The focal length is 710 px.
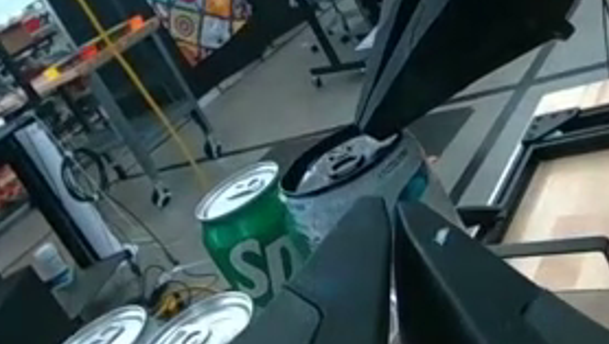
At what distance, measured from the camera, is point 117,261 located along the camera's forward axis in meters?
3.581

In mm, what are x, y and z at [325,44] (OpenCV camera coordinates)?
(141, -849, 4674)

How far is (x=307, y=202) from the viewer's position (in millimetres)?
263

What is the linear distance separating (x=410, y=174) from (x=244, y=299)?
86mm

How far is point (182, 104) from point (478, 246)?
497.5 cm

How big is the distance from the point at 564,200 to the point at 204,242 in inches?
18.03

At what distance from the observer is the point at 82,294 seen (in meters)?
3.413

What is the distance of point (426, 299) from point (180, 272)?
333.8 cm

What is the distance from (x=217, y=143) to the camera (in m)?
4.695

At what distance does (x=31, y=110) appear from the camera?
334.7 centimetres

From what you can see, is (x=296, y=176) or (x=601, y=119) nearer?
(x=296, y=176)

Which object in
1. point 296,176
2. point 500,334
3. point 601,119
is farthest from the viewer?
point 601,119

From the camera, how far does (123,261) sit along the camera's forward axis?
3.600 meters

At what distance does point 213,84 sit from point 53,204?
213.6cm

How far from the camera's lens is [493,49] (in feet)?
0.811

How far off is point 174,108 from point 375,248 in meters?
4.961

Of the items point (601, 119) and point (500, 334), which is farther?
point (601, 119)

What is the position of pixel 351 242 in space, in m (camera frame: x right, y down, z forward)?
(0.006, 0.009, 0.090)

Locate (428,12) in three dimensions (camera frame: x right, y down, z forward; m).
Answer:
(0.043, -0.055, 0.239)

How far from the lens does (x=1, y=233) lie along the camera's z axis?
3948 millimetres

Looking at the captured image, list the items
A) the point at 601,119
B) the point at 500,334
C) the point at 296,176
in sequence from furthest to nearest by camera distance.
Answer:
1. the point at 601,119
2. the point at 296,176
3. the point at 500,334

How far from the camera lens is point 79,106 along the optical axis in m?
4.548
